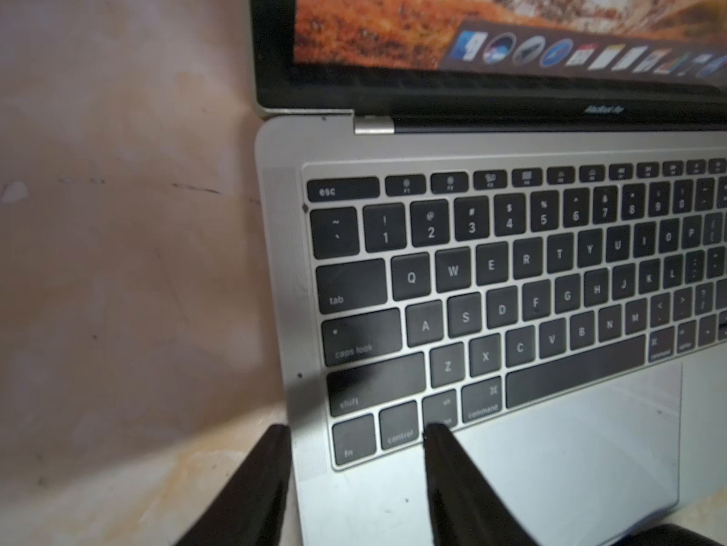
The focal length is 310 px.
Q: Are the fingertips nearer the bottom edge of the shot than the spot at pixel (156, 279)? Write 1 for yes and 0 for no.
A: 1.
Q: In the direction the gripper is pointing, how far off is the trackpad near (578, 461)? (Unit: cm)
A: The fingertips would draw level with the trackpad near (578, 461) after a forward move of 3.8 centimeters.
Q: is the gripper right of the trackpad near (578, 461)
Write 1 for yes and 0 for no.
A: 0
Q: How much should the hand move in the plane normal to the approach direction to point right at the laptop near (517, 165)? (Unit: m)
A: Aligning the claw with the laptop near (517, 165) in the gripper frame takes 0.069 meters right and 0.066 meters up.
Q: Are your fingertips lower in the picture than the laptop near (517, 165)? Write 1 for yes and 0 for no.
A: 1.
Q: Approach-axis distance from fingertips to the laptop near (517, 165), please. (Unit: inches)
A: The along-axis distance from the fingertips to the laptop near (517, 165) works out to 2.8 inches.
